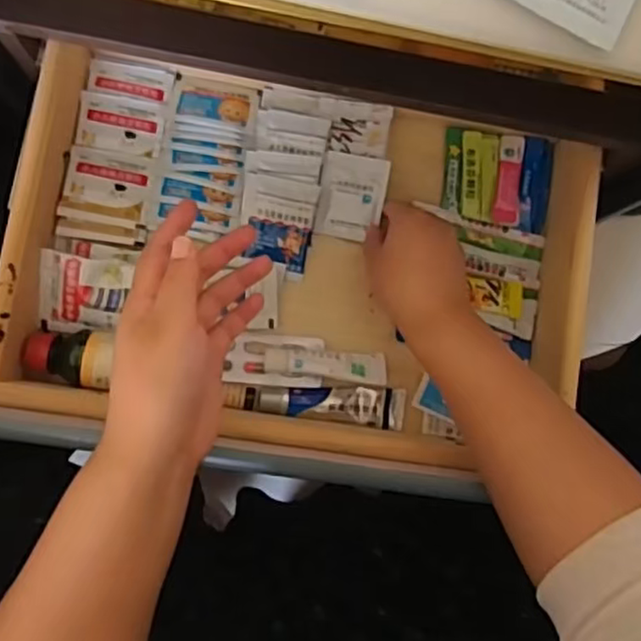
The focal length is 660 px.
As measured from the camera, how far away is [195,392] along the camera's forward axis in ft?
1.110

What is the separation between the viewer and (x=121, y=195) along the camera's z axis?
20.29 inches

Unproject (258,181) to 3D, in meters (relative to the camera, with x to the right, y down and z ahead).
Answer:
(-0.048, -0.112, 0.521)

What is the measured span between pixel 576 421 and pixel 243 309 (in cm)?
20.6

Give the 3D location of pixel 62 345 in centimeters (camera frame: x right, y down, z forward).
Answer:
(-18.6, 1.7, 48.9)

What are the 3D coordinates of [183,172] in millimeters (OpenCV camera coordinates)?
(-107, -118, 523)

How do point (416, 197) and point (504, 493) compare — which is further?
point (416, 197)

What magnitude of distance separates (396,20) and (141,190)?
0.278m

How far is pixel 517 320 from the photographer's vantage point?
0.533 m

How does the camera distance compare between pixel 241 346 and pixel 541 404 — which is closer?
pixel 541 404

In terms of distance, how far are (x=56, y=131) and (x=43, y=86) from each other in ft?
0.106

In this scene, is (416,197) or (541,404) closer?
(541,404)

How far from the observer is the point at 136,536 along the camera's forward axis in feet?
1.070

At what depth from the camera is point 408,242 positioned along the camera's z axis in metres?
0.447

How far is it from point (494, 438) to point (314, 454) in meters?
0.126

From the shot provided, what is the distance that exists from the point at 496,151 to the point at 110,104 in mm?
313

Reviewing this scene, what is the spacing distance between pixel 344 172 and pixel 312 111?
5.7 cm

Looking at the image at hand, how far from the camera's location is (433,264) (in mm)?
436

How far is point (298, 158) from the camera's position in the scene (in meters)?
0.522

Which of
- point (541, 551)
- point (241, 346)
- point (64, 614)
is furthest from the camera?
point (241, 346)

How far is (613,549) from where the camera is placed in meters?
0.337

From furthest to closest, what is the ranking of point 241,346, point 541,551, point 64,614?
point 241,346 > point 541,551 > point 64,614

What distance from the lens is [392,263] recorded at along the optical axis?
450 mm
